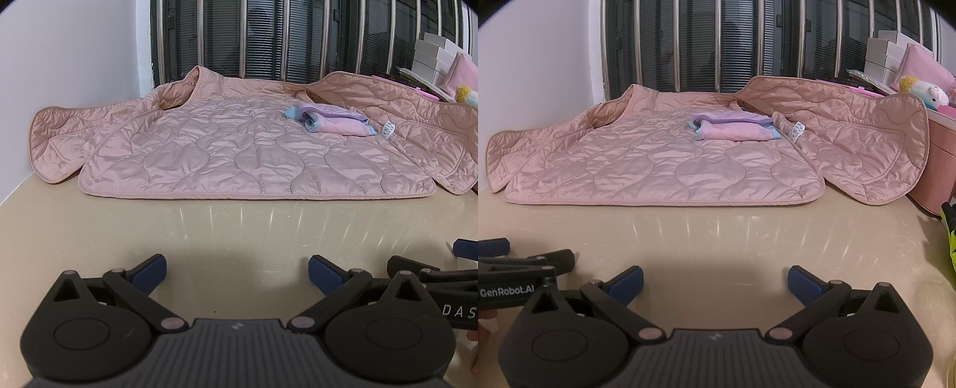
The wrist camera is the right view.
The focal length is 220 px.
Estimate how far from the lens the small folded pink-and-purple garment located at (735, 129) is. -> 361 millimeters
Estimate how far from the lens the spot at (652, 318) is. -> 131 millimeters
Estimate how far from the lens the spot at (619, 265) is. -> 165 millimeters
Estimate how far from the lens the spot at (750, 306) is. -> 140 millimeters
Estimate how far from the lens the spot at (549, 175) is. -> 279 millimeters
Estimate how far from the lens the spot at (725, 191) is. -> 239 millimeters
